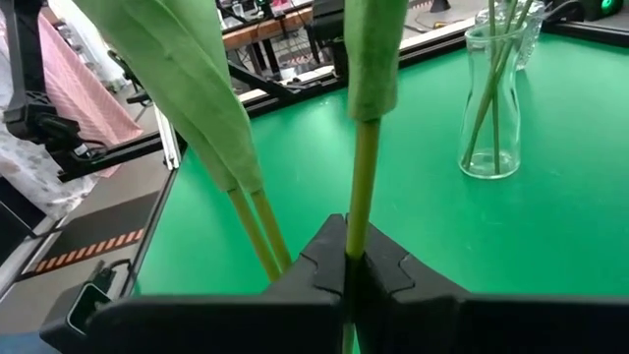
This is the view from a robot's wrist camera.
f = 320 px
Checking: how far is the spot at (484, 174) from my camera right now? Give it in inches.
Roughly 13.2 inches.
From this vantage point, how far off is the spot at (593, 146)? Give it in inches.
Roughly 13.0 inches.
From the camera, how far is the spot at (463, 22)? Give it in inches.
Roughly 29.4 inches.
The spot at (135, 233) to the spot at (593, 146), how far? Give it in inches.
Roughly 88.4 inches.
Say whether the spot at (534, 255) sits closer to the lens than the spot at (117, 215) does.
Yes.
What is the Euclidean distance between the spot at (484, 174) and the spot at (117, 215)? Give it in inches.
Roughly 99.5 inches.
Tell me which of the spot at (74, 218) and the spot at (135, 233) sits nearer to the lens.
The spot at (135, 233).
